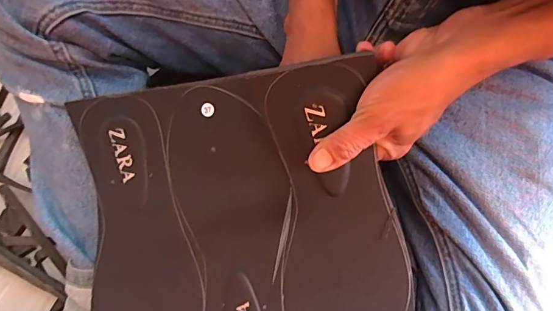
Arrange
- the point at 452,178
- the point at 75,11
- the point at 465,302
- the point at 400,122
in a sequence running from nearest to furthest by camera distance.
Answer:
the point at 400,122
the point at 465,302
the point at 452,178
the point at 75,11

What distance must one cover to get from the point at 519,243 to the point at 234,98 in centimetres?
25.3

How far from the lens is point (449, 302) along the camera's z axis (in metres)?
0.285

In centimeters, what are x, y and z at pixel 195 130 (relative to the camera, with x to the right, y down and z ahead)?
(-6.4, -1.9, 32.7)

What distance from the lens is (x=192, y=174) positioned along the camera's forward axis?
330 mm

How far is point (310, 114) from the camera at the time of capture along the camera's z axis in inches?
10.85

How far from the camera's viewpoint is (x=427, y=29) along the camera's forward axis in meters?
0.268

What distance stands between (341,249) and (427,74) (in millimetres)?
146

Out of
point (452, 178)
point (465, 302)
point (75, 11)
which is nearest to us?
point (465, 302)

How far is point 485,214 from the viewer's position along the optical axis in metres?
0.301

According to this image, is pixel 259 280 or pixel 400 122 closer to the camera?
pixel 400 122

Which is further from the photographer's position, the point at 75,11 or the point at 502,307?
the point at 75,11

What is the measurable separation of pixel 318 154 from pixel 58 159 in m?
0.243

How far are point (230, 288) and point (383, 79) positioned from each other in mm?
206

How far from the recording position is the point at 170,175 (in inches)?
13.21

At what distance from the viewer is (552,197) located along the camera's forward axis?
1.006 feet

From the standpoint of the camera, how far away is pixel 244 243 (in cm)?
32.3

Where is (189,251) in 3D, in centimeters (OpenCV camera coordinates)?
(-7.2, 8.1, 33.2)

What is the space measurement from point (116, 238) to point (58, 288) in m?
0.149

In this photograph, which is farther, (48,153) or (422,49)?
(48,153)

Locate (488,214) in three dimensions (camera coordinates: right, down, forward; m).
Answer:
(0.173, 0.048, 0.301)

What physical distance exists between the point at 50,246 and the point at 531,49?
19.79 inches

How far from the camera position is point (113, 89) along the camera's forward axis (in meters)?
0.390
